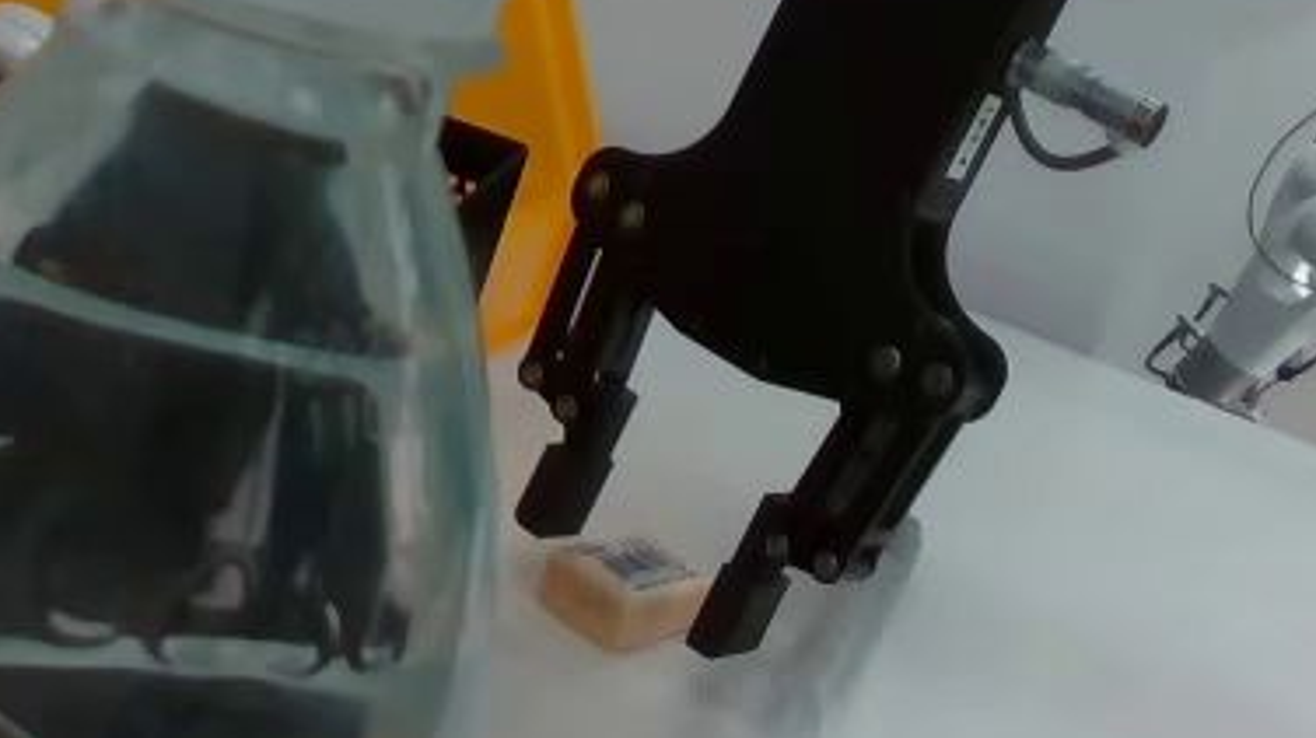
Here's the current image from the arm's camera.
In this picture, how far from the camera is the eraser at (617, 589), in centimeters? 43.7 centimeters
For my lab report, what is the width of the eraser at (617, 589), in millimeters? 33 millimeters
